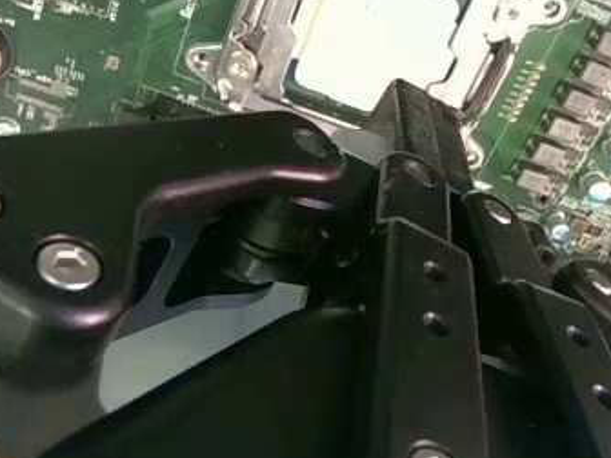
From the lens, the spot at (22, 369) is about 7.1 cm away.
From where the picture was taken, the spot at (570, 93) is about 22.3 cm away.
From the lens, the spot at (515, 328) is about 9.7 cm away.
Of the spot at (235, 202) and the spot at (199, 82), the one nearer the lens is the spot at (235, 202).
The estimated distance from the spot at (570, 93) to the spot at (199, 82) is 12.0 cm.
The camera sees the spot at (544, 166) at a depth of 24.2 cm.
